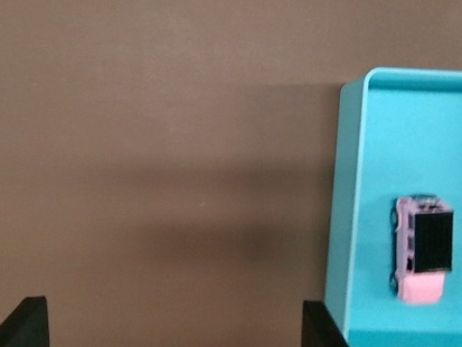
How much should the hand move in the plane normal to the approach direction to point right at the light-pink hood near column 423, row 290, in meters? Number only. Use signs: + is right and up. (+0.257, -0.130)
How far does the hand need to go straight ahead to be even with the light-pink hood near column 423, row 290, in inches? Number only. 12.0
